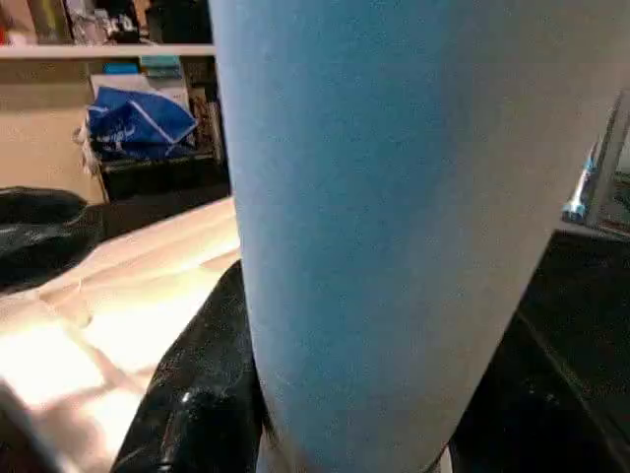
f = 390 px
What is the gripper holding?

It seems to be holding a large, smooth, pale blue and grey object that narrows toward the bottom.

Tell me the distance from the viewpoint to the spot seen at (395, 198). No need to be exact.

4 cm

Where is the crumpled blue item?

It is in the background under the pale shelf, to the left of the large object in front.

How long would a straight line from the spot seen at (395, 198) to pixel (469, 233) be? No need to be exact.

1 cm

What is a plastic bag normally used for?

A plastic bag is normally used for carrying or storing things.

